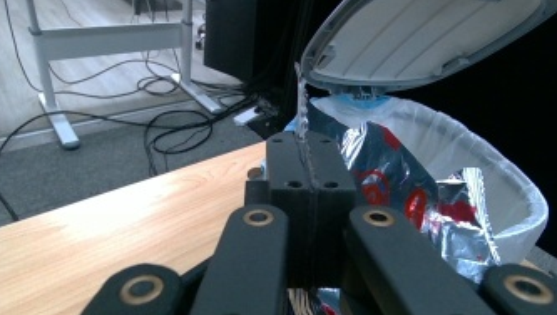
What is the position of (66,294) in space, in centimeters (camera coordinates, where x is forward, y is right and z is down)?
(40.8, -24.5, 15.7)

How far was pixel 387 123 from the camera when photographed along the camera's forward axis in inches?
16.24

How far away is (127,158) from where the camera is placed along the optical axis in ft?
5.29

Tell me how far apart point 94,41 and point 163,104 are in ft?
1.50

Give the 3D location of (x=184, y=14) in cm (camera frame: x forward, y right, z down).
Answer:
(200.0, -51.3, -78.3)

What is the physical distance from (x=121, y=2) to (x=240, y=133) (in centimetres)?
224.8

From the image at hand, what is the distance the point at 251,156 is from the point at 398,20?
434 mm

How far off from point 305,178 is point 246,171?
563 mm

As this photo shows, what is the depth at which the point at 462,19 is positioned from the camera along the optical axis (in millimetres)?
306

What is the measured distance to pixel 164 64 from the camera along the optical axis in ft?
8.03

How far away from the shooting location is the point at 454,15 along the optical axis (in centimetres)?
30.0

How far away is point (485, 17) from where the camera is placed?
307 mm

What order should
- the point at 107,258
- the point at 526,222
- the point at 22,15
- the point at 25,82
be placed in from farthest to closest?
the point at 22,15
the point at 25,82
the point at 107,258
the point at 526,222

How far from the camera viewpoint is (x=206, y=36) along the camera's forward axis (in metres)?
2.25

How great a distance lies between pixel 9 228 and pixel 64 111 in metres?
1.51

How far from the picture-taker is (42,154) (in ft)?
5.04

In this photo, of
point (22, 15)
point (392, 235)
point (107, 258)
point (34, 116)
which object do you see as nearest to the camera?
point (392, 235)

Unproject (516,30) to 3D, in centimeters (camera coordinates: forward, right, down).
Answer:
(32.1, 20.8, -11.1)

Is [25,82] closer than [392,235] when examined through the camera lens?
No

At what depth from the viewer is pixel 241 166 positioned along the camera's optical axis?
2.164 feet

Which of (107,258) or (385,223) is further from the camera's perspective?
(107,258)

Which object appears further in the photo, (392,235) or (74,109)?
(74,109)

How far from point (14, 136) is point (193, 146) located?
77.4 centimetres
